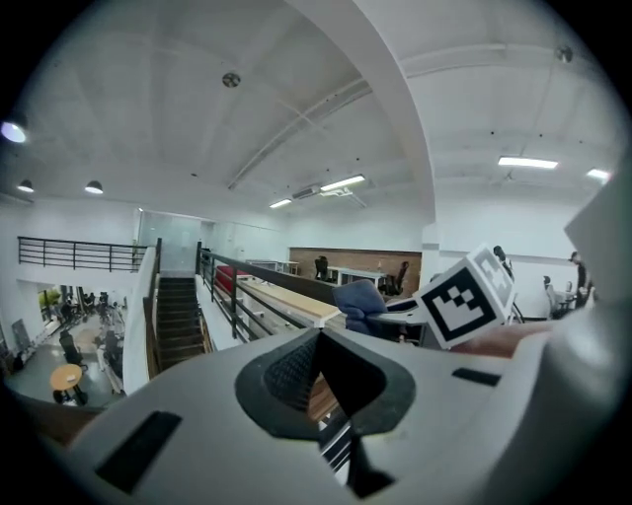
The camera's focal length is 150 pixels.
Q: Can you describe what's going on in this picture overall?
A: This is a wide fisheye view from a gripper on an upper level of a bright, white-walled indoor space that looks like an office or workshop. A dark staircase with black railings is nearby, and a lower floor with a round wooden table and chairs is visible on the left. Desks, office chairs and a couple of people can be seen towards the back and right.
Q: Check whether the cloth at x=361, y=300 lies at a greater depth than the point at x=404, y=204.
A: No.
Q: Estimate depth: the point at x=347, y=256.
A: 5.10 m.
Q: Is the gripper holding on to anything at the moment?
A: No, there doesn't seem to be anything held between its dark fingers.
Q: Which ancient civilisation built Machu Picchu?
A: The Inca
